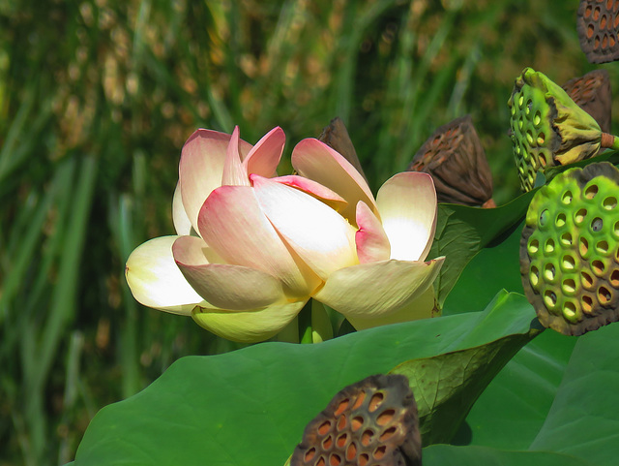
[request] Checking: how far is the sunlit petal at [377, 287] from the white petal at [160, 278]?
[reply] Around 18.3 cm
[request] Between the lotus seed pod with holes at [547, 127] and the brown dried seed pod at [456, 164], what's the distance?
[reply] Around 12.2 cm
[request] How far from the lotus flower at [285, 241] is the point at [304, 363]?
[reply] Around 8.5 cm
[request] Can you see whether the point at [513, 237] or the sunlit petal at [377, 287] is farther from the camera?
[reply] The point at [513, 237]
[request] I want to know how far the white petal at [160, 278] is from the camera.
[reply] Around 76.9 cm
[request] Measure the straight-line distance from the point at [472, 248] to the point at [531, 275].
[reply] Around 22.1 cm
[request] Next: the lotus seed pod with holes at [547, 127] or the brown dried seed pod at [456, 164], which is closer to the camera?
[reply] The lotus seed pod with holes
